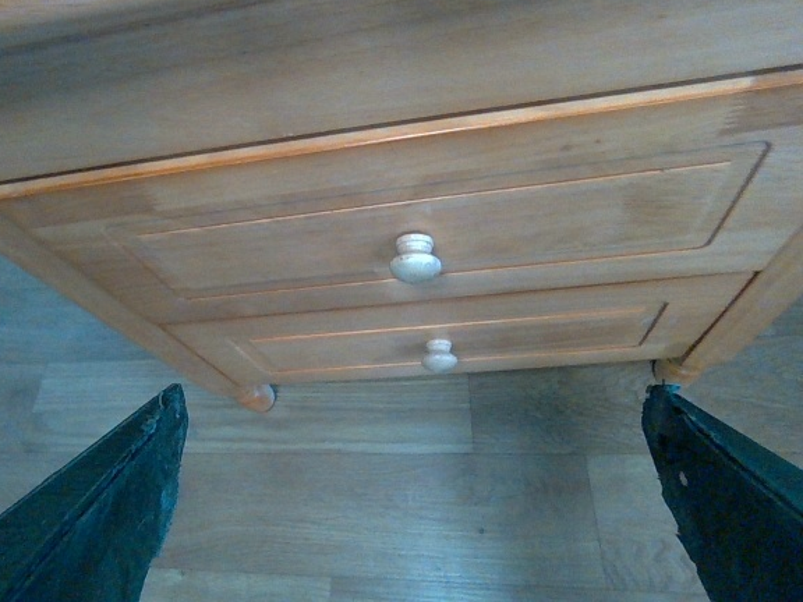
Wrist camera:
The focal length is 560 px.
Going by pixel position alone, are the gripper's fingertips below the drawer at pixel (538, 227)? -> Yes.
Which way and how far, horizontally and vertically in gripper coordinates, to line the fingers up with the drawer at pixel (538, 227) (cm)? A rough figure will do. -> The alignment correction needed for the drawer at pixel (538, 227) in gripper coordinates is 8 cm right and 4 cm down.
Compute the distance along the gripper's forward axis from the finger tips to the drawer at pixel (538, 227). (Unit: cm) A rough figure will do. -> Ignoring sideways offset, the drawer at pixel (538, 227) is ahead of the fingertips along the approach axis by 16 cm.
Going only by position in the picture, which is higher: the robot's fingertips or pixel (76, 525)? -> The robot's fingertips are higher in the picture.
